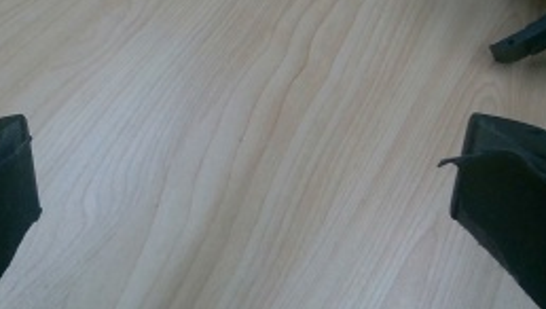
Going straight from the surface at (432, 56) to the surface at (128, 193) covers 220 millimeters.
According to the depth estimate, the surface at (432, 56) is 322 millimeters from the camera.
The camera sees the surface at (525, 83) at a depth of 324 millimeters.
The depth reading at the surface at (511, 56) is 314 millimeters.
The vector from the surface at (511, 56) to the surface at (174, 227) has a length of 240 millimeters.
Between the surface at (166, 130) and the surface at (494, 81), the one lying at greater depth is the surface at (494, 81).
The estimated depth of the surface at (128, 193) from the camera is 235 millimeters.
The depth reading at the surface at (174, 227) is 231 millimeters.
